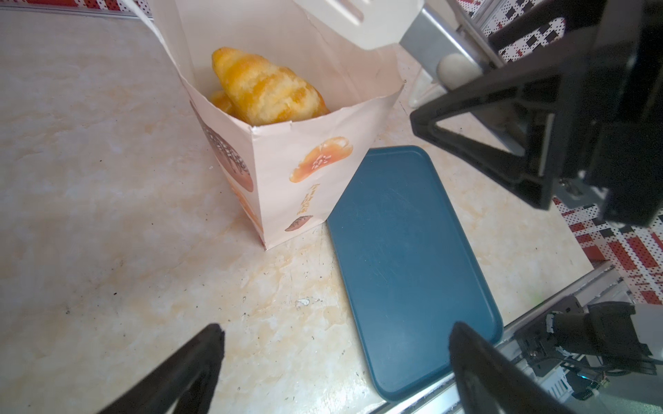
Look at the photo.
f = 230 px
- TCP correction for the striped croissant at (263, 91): left by 6 centimetres; up by 8 centimetres
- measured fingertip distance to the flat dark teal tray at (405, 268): 34 centimetres
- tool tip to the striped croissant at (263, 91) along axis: 15 centimetres
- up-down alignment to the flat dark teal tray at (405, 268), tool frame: down by 19 centimetres
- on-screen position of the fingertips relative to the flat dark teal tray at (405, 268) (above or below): below
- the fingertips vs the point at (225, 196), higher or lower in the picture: lower
